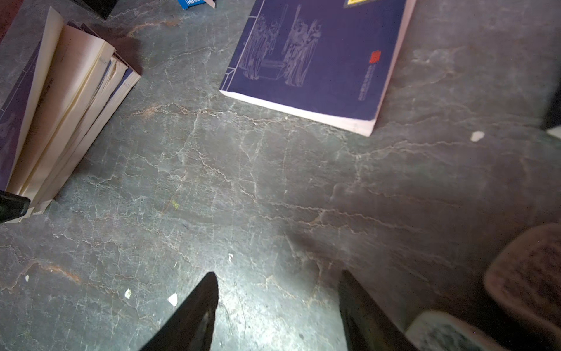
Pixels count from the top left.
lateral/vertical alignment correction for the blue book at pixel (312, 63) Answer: Move 2.6 centimeters right and 9.0 centimeters up to align with the blue book at pixel (312, 63).
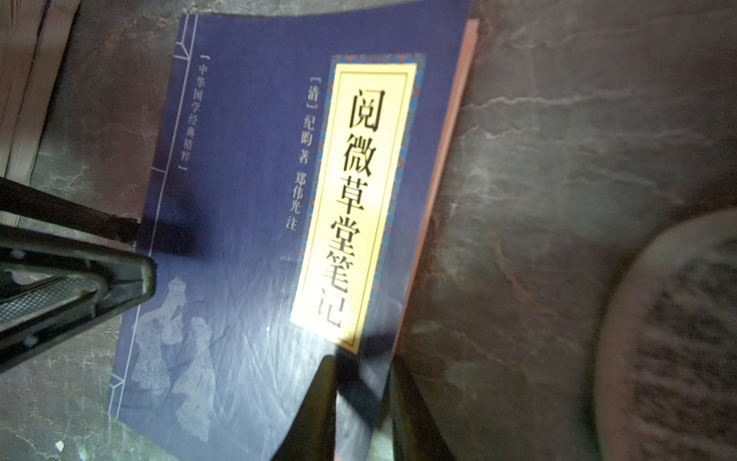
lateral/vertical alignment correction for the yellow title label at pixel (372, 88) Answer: Move 0.2 centimeters right and 8.8 centimeters up to align with the yellow title label at pixel (372, 88).
